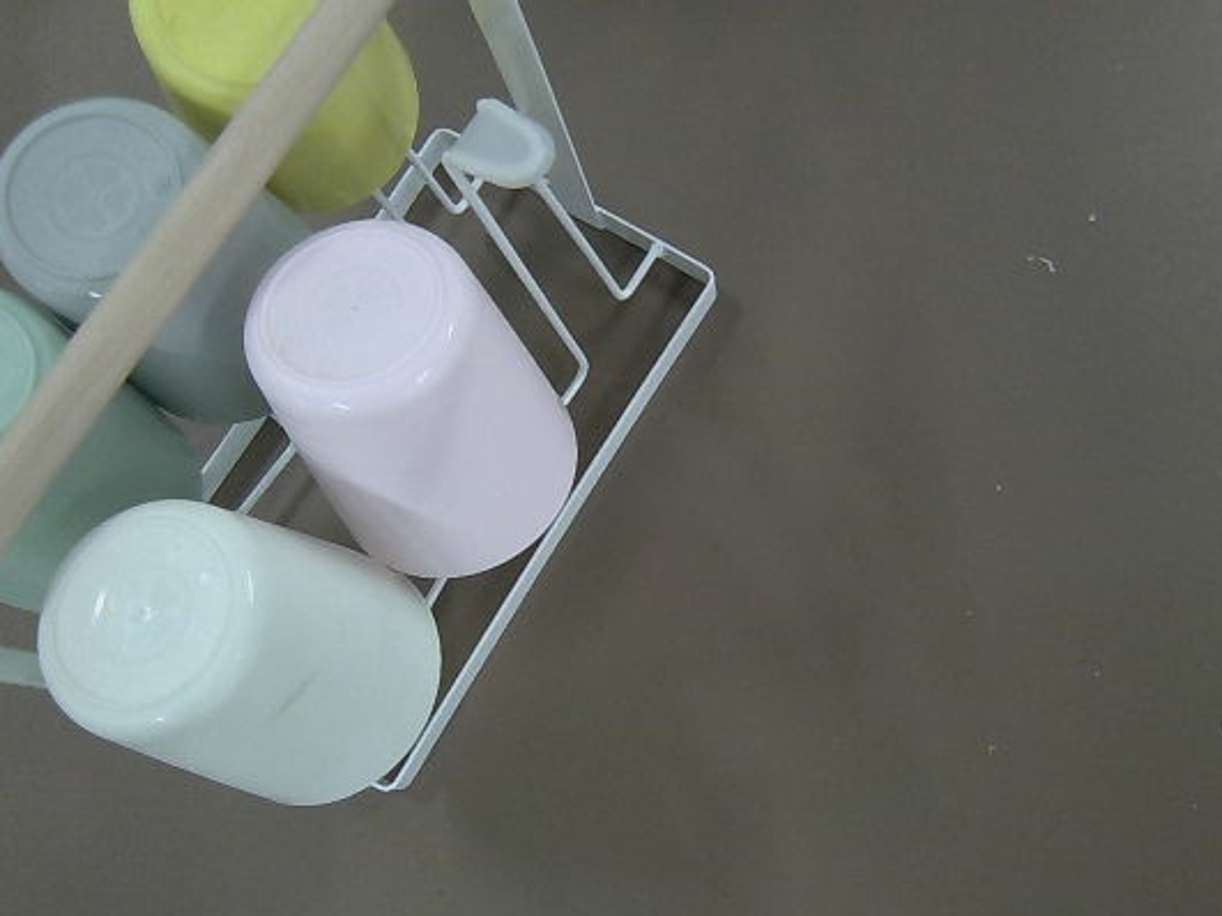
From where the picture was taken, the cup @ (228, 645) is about 24.1 cm away.
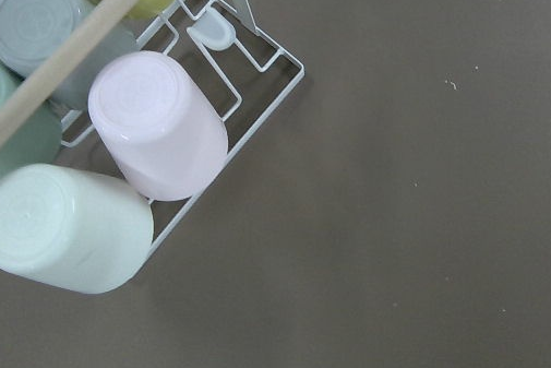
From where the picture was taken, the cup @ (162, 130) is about 26.9 cm away.
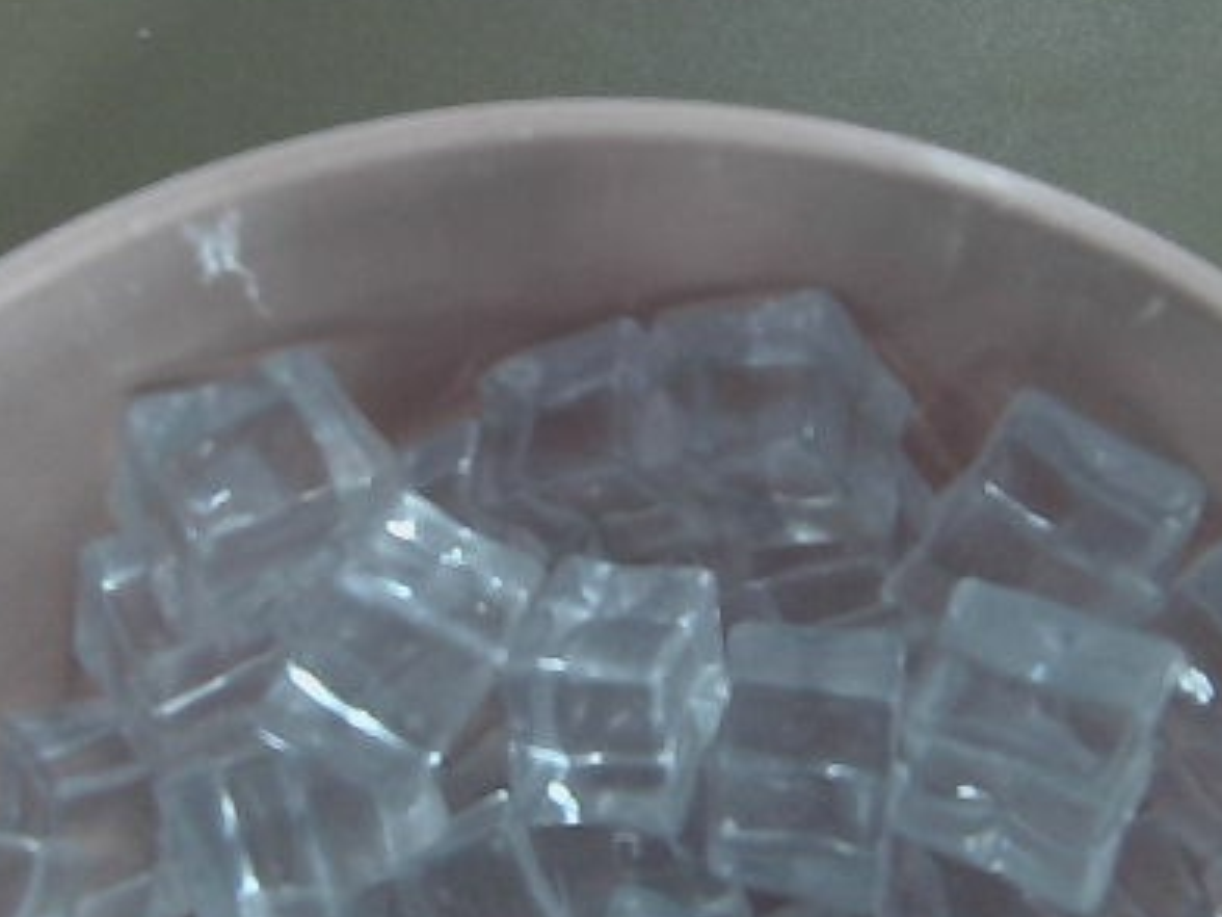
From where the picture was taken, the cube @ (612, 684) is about 15.9 cm away.
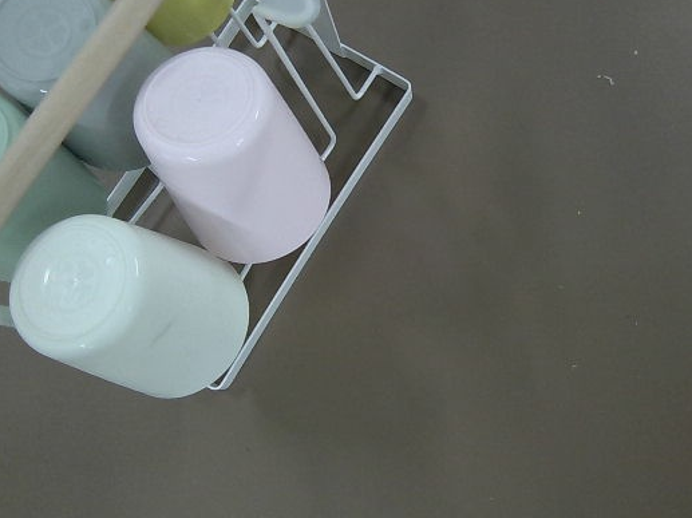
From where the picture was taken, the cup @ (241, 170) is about 25.4 cm away.
